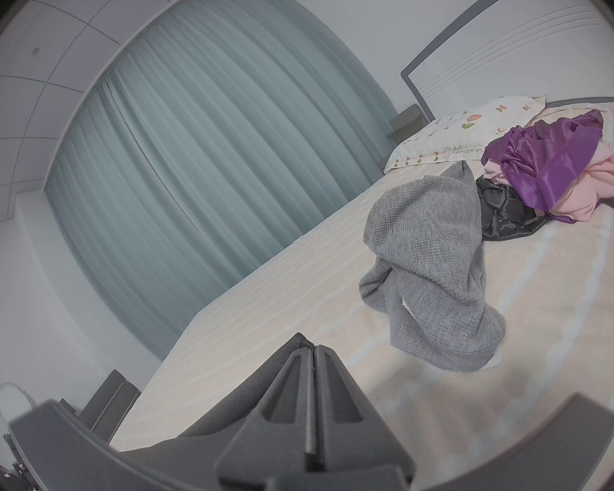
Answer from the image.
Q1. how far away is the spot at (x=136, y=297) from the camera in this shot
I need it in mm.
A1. around 1480 millimeters

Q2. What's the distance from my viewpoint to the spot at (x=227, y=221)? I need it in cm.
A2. around 130.9 centimeters

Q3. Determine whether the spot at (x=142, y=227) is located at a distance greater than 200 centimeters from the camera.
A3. no

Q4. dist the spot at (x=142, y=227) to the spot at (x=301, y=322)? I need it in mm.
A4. around 1704 millimeters

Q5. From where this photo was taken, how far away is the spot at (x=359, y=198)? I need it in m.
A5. around 0.914 meters

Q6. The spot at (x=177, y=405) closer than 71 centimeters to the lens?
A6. yes

